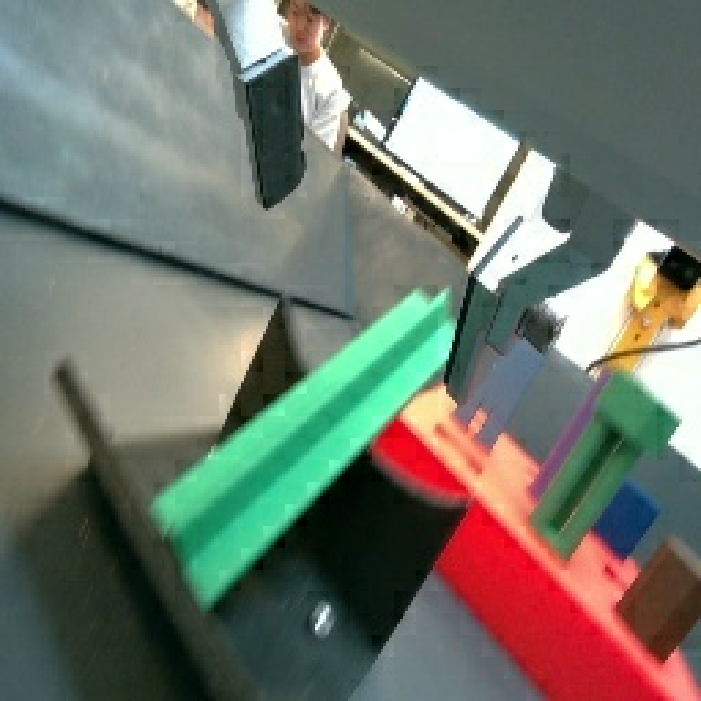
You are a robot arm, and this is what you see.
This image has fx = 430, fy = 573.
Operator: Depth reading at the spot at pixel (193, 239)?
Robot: 39.2 cm.
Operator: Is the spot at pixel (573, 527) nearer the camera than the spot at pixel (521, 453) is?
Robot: Yes.
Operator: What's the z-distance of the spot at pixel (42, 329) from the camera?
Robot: 21.2 cm.
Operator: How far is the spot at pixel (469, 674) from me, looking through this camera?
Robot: 23.0 cm.
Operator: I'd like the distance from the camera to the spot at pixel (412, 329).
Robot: 20.3 cm.
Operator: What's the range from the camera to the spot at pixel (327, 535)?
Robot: 20.3 cm.
